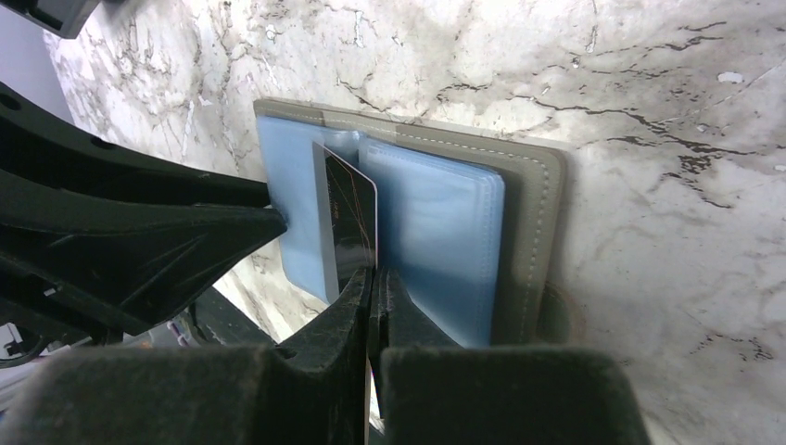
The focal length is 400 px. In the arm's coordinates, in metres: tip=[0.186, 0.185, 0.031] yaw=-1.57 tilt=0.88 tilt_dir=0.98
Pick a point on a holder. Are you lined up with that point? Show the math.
Holder: pixel (445, 232)
Going straight down, the gripper lands at: (415, 255)
Offset right in the image ≈ 0.023 m
Offset up in the image ≈ 0.022 m
Image right, in the arm's axes = (cos(yaw), sin(yaw)) = (cos(-1.57), sin(-1.57)) = (0.001, -1.000)
Image up, in the arm's axes = (-sin(yaw), cos(yaw)) = (1.000, 0.001)
Move = offset right * image right + offset up * image up = 0.023 * (0.001, -1.000) + 0.022 * (1.000, 0.001) = (0.022, -0.023) m
Target = tip + move = (0.186, 0.185) + (0.022, -0.023) = (0.208, 0.162) m
Distance to move = sqrt(0.022^2 + (-0.023)^2) = 0.032 m
Lined up (within 0.02 m)? 0.032 >= 0.02, so no
